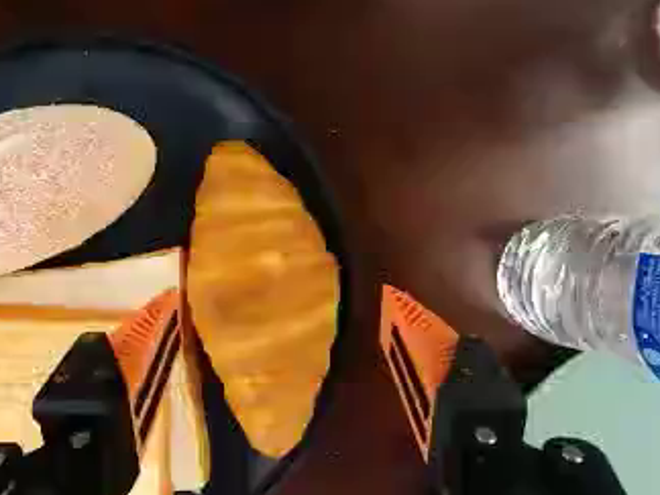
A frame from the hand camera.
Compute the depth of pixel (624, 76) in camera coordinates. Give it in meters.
0.269 meters
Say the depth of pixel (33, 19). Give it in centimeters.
23.0 centimeters
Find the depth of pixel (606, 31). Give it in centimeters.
26.7 centimeters
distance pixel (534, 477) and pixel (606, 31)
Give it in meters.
0.245 meters
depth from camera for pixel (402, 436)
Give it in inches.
10.2 inches
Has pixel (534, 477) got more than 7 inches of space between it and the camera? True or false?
False
